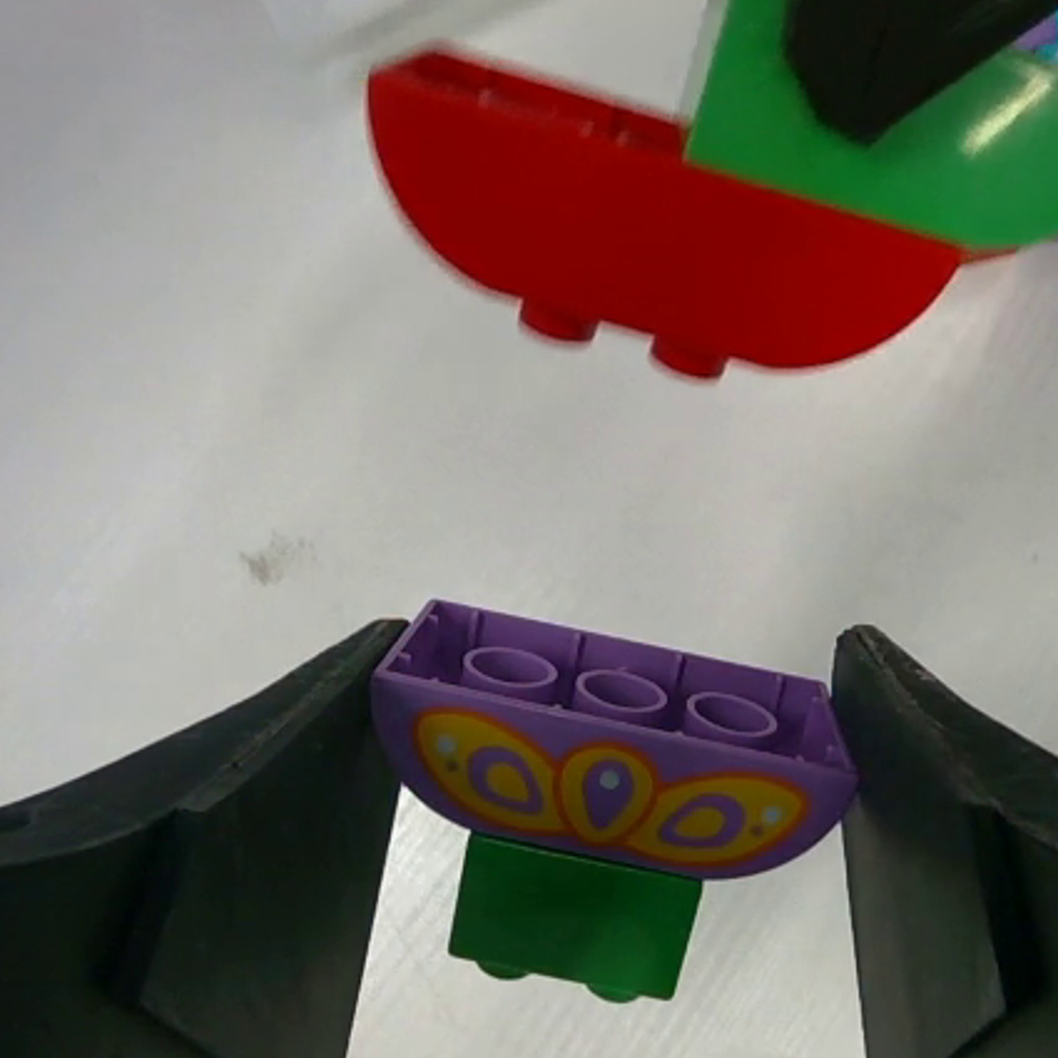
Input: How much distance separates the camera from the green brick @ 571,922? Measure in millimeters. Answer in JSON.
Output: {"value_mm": 129}
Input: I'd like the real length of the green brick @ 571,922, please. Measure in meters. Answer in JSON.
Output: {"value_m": 0.031}
